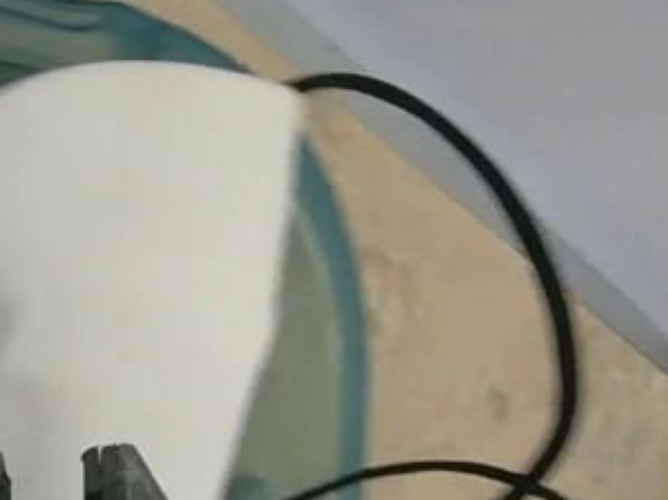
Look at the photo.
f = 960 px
Q1. how far is the spot at pixel (x=148, y=155) from the spot at pixel (x=405, y=438) in real life
Report lengths in mm. Just the number.
A1. 262

Q2. how far is the spot at pixel (x=655, y=43) from the spot at pixel (x=79, y=117) in real life
Report lengths in mm. Just the number.
A2. 237

Q3. how far is the spot at pixel (x=546, y=483) from the spot at pixel (x=54, y=474) in real life
Report lengths in mm. Just the number.
A3. 397

Q4. Which is nearer to the camera, would you say: the spot at pixel (x=148, y=155) or the spot at pixel (x=546, y=483)?
A4. spot at pixel (x=148, y=155)

Q5. depth of the spot at pixel (x=54, y=474)
Report lengths in mm. Just the number.
A5. 166

Q6. how far away is the spot at pixel (x=340, y=5) from the camera in this shot
Report lengths in mm. Just the number.
A6. 349

